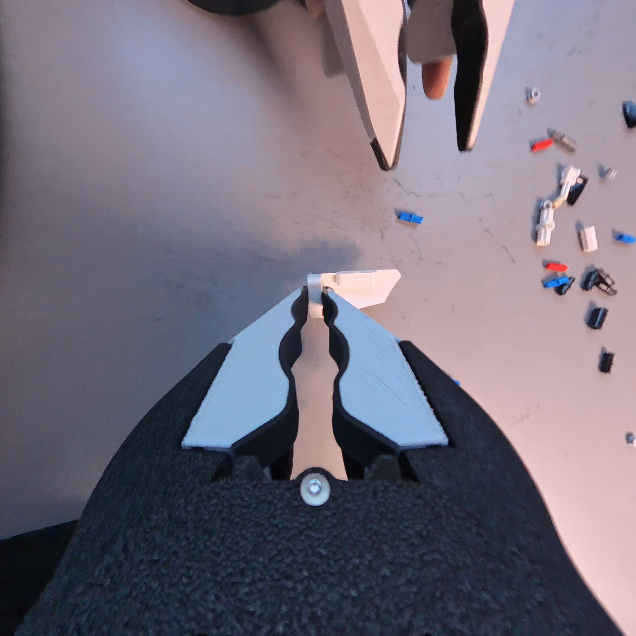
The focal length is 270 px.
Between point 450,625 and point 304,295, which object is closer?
point 450,625

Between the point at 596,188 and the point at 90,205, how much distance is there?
358 mm

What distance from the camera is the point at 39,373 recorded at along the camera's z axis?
0.149 meters

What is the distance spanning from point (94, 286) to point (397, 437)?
0.182 metres

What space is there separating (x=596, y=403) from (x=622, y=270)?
0.106m

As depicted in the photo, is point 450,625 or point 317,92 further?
point 317,92

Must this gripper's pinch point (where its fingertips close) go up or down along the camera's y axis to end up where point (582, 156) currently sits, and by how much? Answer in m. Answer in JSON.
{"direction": "up", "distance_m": 0.112}

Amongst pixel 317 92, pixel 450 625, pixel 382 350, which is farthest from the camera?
pixel 317 92

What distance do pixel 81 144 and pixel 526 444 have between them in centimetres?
34.7

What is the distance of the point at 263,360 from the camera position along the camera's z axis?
8.8 centimetres

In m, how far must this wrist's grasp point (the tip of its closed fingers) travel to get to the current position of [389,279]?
0.042

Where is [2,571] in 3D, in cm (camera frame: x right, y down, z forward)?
(-15.1, 12.1, 12.7)

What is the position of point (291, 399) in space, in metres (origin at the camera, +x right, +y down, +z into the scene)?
(-0.007, 0.023, 0.075)

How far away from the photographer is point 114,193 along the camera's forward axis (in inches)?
6.31

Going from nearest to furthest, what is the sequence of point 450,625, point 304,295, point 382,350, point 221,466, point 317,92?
1. point 450,625
2. point 221,466
3. point 382,350
4. point 304,295
5. point 317,92

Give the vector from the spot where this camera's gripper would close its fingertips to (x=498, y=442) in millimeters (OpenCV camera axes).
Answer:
(43, 44, -88)

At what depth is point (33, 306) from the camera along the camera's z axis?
15.1cm

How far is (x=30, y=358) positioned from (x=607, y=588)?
1.333 ft

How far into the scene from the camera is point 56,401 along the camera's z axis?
150 millimetres

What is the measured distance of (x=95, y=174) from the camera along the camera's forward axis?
0.159m

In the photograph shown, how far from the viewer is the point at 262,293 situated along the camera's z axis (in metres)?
0.170

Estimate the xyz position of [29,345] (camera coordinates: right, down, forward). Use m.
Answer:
(-0.161, 0.015, 0.149)

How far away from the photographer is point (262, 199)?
0.173 meters

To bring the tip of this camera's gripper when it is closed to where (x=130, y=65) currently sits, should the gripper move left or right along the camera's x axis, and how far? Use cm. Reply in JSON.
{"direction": "left", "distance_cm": 11.6}

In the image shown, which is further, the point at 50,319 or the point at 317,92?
the point at 317,92

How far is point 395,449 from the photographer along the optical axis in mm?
63
